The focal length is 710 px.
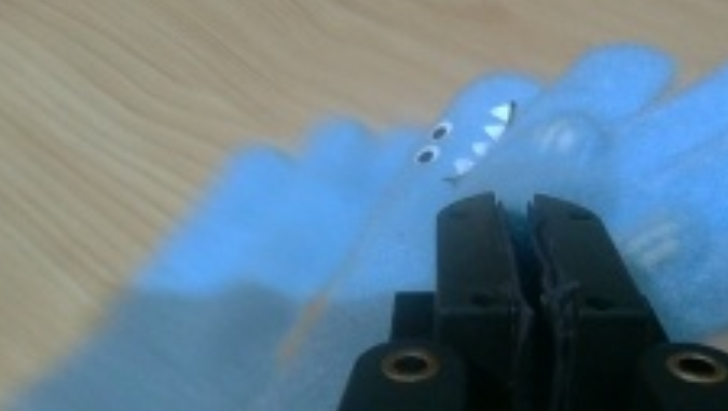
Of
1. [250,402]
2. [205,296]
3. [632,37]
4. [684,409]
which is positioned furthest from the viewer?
[632,37]

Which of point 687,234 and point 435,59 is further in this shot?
point 435,59

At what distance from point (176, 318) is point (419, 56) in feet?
0.406

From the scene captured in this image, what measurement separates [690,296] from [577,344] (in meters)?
0.040

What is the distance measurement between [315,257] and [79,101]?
0.125 meters

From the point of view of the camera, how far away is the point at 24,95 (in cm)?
27.4

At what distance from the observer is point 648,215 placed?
0.355 ft

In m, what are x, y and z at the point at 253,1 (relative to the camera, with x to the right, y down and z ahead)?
(-0.043, -0.081, 0.289)

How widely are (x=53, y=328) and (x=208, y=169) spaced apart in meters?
0.066

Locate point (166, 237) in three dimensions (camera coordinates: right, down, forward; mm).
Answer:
(-59, 10, 222)

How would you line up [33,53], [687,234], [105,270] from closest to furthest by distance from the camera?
1. [687,234]
2. [105,270]
3. [33,53]

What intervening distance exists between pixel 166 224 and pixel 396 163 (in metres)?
0.073

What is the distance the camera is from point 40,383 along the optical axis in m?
0.198

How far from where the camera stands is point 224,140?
0.798ft

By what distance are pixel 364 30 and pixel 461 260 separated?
0.199 meters

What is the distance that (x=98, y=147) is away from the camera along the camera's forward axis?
251mm

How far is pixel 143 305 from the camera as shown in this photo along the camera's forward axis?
0.666 feet

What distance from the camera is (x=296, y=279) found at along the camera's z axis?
192mm

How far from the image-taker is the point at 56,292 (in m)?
0.216

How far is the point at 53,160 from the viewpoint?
250 millimetres

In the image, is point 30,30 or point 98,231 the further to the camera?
point 30,30

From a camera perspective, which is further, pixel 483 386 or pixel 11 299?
pixel 11 299

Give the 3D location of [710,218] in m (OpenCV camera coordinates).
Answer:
(0.055, 0.002, 0.105)
